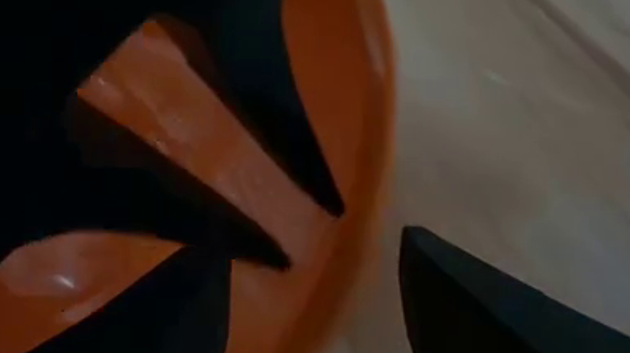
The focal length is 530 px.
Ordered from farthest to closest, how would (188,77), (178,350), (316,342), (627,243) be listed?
(188,77) > (316,342) > (627,243) > (178,350)

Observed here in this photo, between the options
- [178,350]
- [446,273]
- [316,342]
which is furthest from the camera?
[316,342]

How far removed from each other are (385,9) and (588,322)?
19.4 centimetres

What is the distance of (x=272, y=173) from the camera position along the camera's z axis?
0.225 meters

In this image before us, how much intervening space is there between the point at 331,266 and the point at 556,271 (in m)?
0.076

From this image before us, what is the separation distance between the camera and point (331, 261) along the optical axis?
0.208m

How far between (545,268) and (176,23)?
0.145 metres

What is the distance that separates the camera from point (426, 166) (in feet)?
0.683

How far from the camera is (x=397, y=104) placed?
0.726ft

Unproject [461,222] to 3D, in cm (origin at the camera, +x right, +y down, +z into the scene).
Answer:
(5.1, 1.6, 19.6)

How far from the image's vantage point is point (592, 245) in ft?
0.583

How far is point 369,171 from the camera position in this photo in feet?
0.707

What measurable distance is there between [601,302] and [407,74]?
0.108 metres

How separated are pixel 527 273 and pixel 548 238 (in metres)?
0.013

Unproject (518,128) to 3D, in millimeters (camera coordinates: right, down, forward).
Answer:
(73, -17, 199)

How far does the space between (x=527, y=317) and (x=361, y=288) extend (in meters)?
0.135

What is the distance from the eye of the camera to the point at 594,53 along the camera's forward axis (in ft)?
0.645

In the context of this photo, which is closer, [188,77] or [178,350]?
[178,350]

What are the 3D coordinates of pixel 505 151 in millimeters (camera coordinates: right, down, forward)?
(68, -9, 198)

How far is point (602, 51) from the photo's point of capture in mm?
196

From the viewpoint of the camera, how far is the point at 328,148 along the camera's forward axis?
220 millimetres

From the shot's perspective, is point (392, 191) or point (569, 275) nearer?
point (569, 275)

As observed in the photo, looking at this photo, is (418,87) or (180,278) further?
(418,87)
